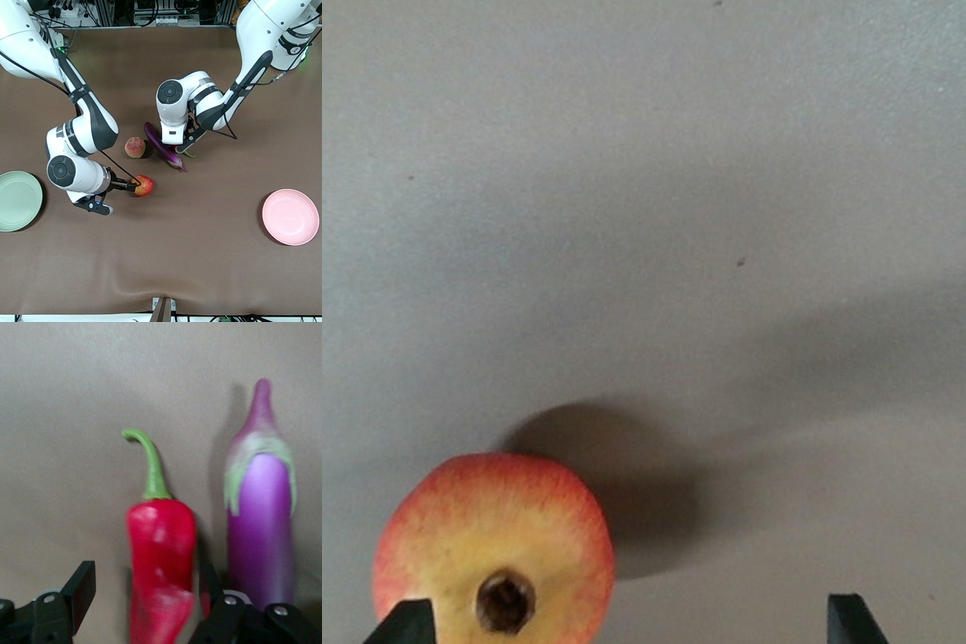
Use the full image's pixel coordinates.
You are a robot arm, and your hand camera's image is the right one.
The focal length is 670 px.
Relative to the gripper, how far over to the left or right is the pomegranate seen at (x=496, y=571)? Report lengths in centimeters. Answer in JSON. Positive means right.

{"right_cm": -4.4}

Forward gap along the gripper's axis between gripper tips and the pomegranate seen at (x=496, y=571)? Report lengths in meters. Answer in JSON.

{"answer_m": 0.038}

